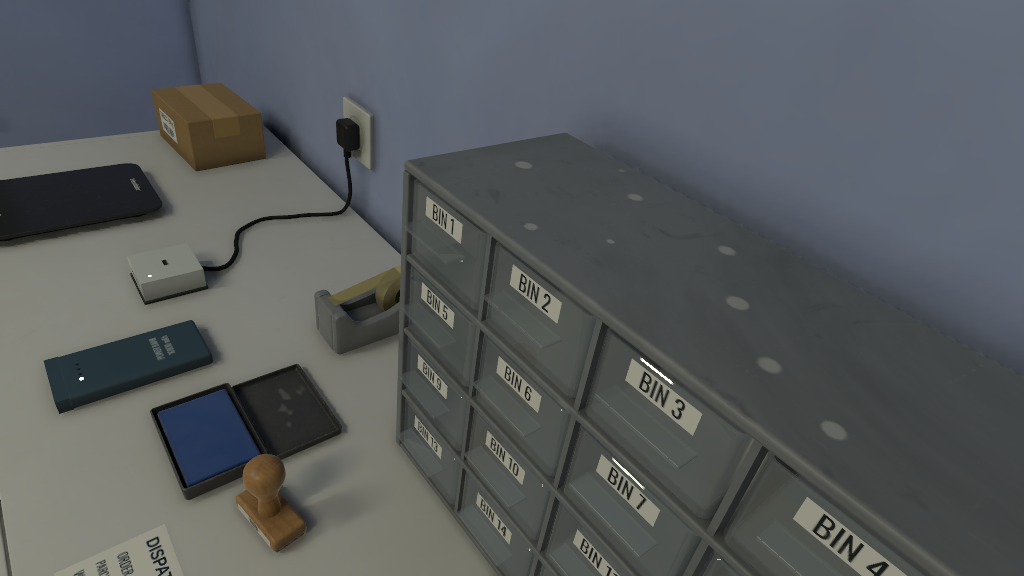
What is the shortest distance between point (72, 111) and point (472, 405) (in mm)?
1439

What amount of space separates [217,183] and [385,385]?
1.783 feet

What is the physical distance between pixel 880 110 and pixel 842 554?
0.26m

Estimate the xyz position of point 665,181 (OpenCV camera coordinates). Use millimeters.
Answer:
(125, -87, 492)

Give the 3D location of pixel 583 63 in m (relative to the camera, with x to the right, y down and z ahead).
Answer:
(0.062, -0.195, 0.526)

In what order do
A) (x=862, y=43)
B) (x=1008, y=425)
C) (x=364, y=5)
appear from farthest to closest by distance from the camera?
(x=364, y=5) → (x=862, y=43) → (x=1008, y=425)

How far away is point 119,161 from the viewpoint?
3.288 feet

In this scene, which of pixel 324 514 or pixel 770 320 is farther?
pixel 324 514

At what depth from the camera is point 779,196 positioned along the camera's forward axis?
16.54 inches

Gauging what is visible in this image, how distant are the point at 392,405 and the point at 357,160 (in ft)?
1.48

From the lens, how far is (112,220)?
848 mm

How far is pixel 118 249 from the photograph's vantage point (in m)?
0.80

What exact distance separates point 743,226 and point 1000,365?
0.18m

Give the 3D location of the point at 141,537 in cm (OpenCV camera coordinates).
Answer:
(-29.9, 20.1, 48.9)

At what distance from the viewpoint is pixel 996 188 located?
32.4cm

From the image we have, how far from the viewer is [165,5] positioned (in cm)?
139.3

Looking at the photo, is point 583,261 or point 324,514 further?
point 324,514

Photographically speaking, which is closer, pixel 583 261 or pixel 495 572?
pixel 583 261

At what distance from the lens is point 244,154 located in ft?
3.44

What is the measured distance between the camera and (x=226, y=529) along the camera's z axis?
19.86 inches

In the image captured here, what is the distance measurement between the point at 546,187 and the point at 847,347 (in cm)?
21.2

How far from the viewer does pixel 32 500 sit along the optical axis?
503mm

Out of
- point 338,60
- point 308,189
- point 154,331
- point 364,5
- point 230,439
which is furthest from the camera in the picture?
point 308,189
